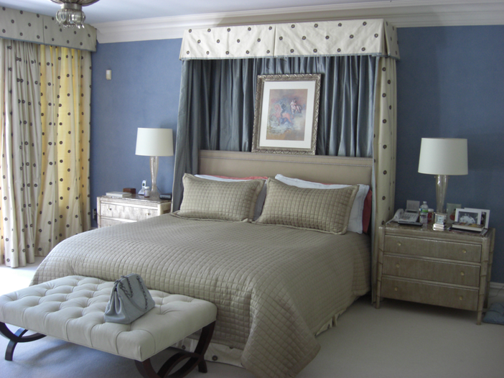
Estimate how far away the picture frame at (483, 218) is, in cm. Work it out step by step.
Opposite edges: (464, 209), (489, 209)
Physical span ~ 21.6 cm
Span in pixels = 489 - 464 = 25 px
Focal length ~ 550 px
Distance from the camera = focal length * physical span / span in pixels = 550 * 21.6 / 25 = 475.2 cm
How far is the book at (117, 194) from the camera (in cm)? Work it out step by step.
Opposite edges: (105, 193), (131, 195)
Physical span ~ 30.2 cm
Span in pixels = sqrt((131 - 105)**2 + (195 - 193)**2) = 26 px
Distance from the camera = focal length * physical span / span in pixels = 550 * 30.2 / 26 = 638.8 cm
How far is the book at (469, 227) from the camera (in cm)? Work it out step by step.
Opposite edges: (451, 225), (483, 229)
Physical span ~ 27.5 cm
Span in pixels = sqrt((483 - 451)**2 + (229 - 225)**2) = 32 px
Distance from the camera = focal length * physical span / span in pixels = 550 * 27.5 / 32 = 472.7 cm
